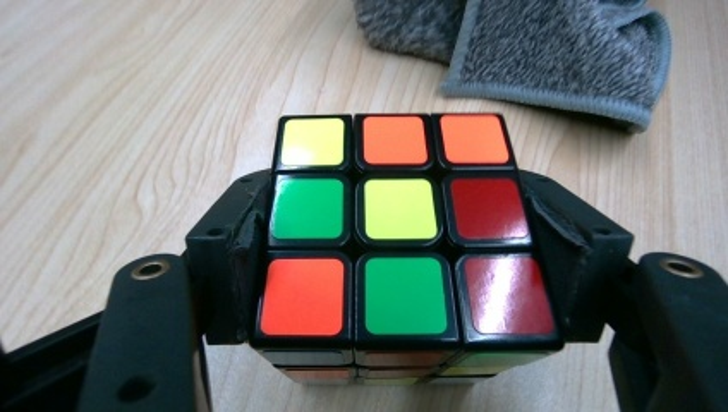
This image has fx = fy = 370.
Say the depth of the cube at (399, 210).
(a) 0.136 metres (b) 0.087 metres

b

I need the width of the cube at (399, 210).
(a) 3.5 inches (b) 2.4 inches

b

